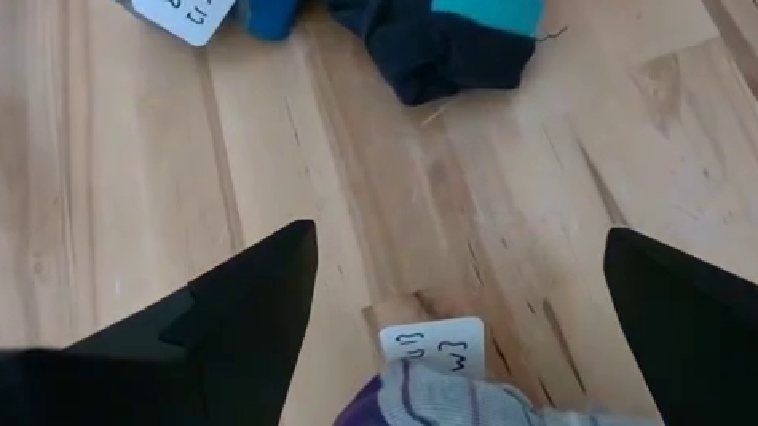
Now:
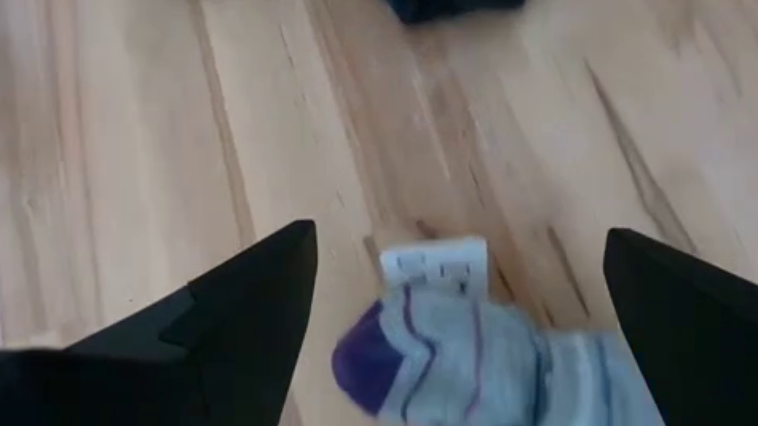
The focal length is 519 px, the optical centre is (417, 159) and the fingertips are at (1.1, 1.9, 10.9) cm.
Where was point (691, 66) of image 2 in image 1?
[678, 144]
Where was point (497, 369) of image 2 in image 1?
out of view
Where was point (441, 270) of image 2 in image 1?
[438, 347]
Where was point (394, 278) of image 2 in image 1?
[393, 353]
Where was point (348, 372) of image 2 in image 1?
out of view
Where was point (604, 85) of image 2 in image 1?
[595, 161]
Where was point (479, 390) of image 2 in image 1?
out of view
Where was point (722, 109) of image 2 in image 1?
[708, 186]
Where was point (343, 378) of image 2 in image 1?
out of view
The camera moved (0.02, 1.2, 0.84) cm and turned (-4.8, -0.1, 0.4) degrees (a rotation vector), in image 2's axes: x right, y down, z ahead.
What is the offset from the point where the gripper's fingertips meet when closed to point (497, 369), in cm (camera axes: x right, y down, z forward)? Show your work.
In image 1: out of view, so can't triangulate
Estimated depth ≈ 15.7 cm
Right of the camera = (x - centre x) * depth / focal length = (497 - 417) * 15.7 / 519 = 2.4 cm
Down from the camera = (y - centre y) * depth / focal length = (369 - 159) * 15.7 / 519 = 6.4 cm
Offset = (right, down, depth) - fingertips = (2.4, 6.4, 15.7) - (1.1, 1.9, 10.9) = (1.3, 4.5, 4.8) cm
Between the fingers? no
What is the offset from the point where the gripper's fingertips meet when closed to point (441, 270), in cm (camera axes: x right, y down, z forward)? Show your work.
In image 1: (438, 347)
Lens distortion: small
With the camera's turn undone = (438, 347) rotated by (4.8, 0.1, -0.4) degrees = (439, 299)
Shift in y = 299 - 270 = 29 px
Pixels from centre = 299 - 159 = 140 px
Depth = (focal length * move down - pixels from centre * move ahead) / shift = (519 * 1.2 - 140 * 0.84) / 29 = (622.8 - 117.6) / 29 = 505.2 / 29 = 17.4 cm
Right of the camera = (x - centre x) * depth / focal length = (441 - 417) * 17.4 / 519 = 0.8 cm
Down from the camera = (y - centre y) * depth / focal length = (270 - 159) * 17.4 / 519 = 3.7 cm
Offset = (right, down, depth) - fingertips = (0.8, 3.7, 17.4) - (1.1, 1.9, 10.9) = (-0.3, 1.8, 6.5) cm
Between the fingers? no
